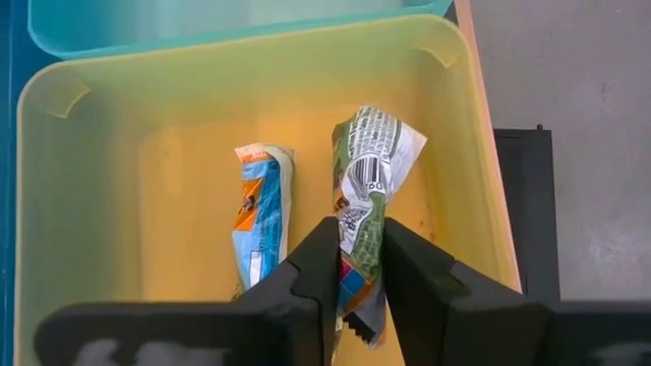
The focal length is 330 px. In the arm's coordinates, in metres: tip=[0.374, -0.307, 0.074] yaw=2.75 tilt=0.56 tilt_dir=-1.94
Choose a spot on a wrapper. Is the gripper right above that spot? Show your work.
Wrapper: at (358, 239)
Going straight down, the gripper lands at: (356, 236)
Error right in the image: about -0.001 m
Error up in the image: about -0.002 m
Image right, in the arm's axes = (cos(yaw), sin(yaw)) = (cos(2.75), sin(2.75)) = (-0.924, 0.382)
Image up, in the arm's axes = (-sin(yaw), cos(yaw)) = (-0.382, -0.924)
Move = error right * image right + error up * image up = -0.001 * (-0.924, 0.382) + (-0.002) * (-0.382, -0.924) = (0.002, 0.001) m
Target = tip + move = (0.374, -0.307) + (0.002, 0.001) = (0.376, -0.306) m
Length of the move = sqrt(0.002^2 + 0.001^2) = 0.002 m
Lined up (within 0.02 m)? 0.002 < 0.02, so yes
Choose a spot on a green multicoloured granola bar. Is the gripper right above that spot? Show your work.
Green multicoloured granola bar: at (365, 173)
Going straight down, the gripper lands at: (356, 236)
Error right in the image: about 0.001 m
Error up in the image: about 0.018 m
Image right, in the arm's axes = (cos(yaw), sin(yaw)) = (cos(2.75), sin(2.75)) = (-0.924, 0.382)
Image up, in the arm's axes = (-sin(yaw), cos(yaw)) = (-0.382, -0.924)
Move = error right * image right + error up * image up = 0.001 * (-0.924, 0.382) + 0.018 * (-0.382, -0.924) = (-0.008, -0.016) m
Target = tip + move = (0.374, -0.307) + (-0.008, -0.016) = (0.366, -0.323) m
Length of the move = sqrt((-0.008)^2 + (-0.016)^2) = 0.018 m
Lined up (within 0.02 m)? 0.018 < 0.02, so yes
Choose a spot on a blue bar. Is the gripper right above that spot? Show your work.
Blue bar: at (259, 216)
Going straight down, the gripper lands at: (356, 236)
Error right in the image: about -0.044 m
Error up in the image: about 0.011 m
Image right, in the arm's axes = (cos(yaw), sin(yaw)) = (cos(2.75), sin(2.75)) = (-0.924, 0.382)
Image up, in the arm's axes = (-sin(yaw), cos(yaw)) = (-0.382, -0.924)
Move = error right * image right + error up * image up = -0.044 * (-0.924, 0.382) + 0.011 * (-0.382, -0.924) = (0.036, -0.027) m
Target = tip + move = (0.374, -0.307) + (0.036, -0.027) = (0.410, -0.334) m
Length of the move = sqrt(0.036^2 + (-0.027)^2) = 0.045 m
Lined up (within 0.02 m)? 0.045 >= 0.02, so no
